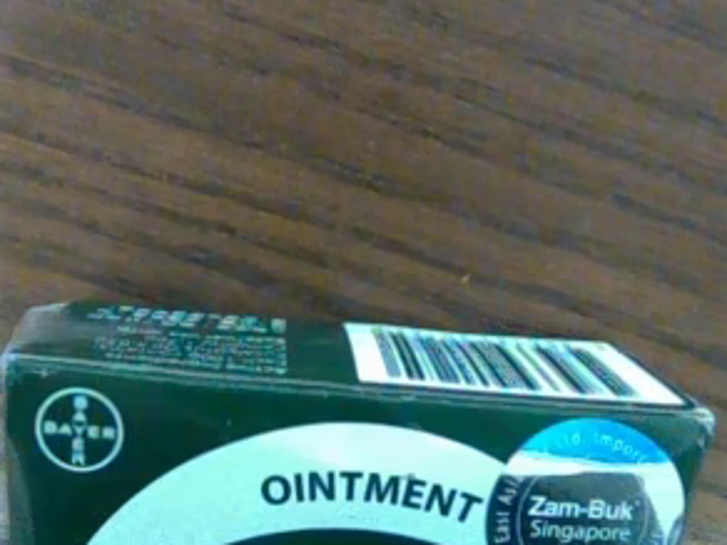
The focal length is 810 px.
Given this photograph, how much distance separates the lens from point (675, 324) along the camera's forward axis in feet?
0.315

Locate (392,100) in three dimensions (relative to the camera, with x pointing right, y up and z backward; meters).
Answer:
(0.003, 0.018, -0.089)

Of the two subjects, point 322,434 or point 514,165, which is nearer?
point 322,434

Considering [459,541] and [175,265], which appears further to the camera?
[175,265]

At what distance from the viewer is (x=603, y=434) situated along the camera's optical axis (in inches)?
2.74

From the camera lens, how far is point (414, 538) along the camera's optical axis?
70mm

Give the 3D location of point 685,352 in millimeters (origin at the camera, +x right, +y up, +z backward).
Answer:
(38, -9, -97)

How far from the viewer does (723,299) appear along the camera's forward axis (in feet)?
0.315

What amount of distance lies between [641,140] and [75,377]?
0.064 metres

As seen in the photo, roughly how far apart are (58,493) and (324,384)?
2.5cm

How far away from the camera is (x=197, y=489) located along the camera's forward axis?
6.8cm

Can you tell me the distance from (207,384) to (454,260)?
0.120 ft

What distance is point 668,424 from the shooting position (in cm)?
7.0

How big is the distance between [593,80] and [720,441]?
0.046m

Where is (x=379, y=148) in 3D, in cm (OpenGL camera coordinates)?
(0.2, 1.3, -9.0)

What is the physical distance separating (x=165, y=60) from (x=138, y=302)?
27mm

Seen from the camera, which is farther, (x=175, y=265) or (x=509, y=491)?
(x=175, y=265)

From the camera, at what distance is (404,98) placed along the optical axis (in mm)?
89

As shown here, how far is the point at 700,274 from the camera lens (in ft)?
0.312

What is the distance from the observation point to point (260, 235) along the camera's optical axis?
0.298 ft
